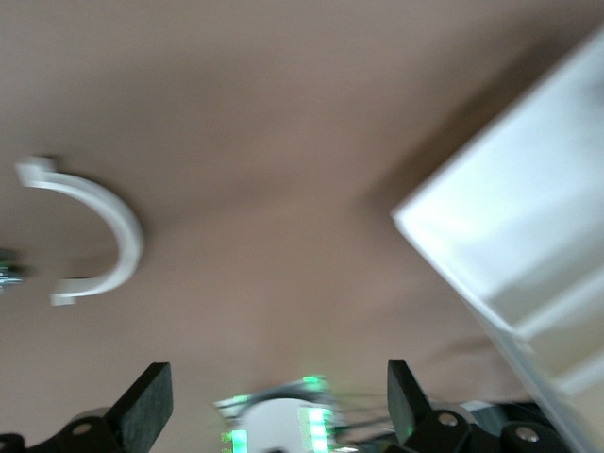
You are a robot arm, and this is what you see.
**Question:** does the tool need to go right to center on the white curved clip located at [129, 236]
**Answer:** No.

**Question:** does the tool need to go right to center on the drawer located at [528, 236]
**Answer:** Yes.

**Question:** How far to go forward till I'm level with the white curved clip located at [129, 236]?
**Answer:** ~26.2 cm.

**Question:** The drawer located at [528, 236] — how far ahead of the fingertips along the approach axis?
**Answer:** ~31.2 cm.

